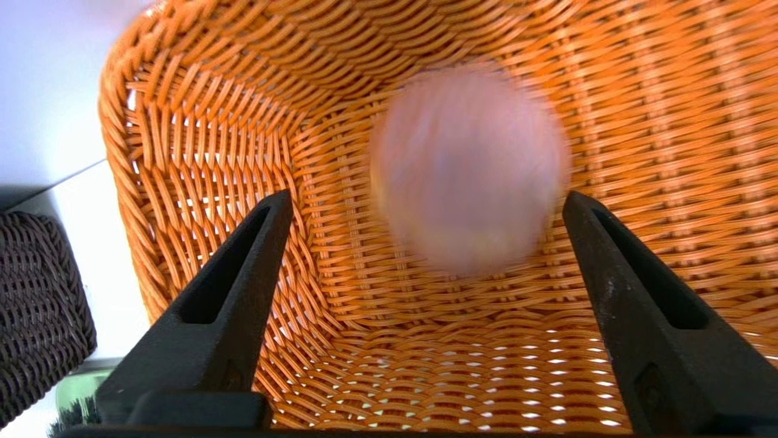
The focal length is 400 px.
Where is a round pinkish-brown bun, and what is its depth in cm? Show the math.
Position in the image: (467, 171)
Endpoints: (410, 252), (522, 86)
Apparent span = √((522 - 410)² + (252 - 86)²) = 200 px
Physical span ≈ 9.3 cm
Distance = focal length · physical span / apparent span = 400 · 9.3 / 200 = 18.6 cm
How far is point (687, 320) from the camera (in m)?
0.080
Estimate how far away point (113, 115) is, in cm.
16.1
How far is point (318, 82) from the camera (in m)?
0.191
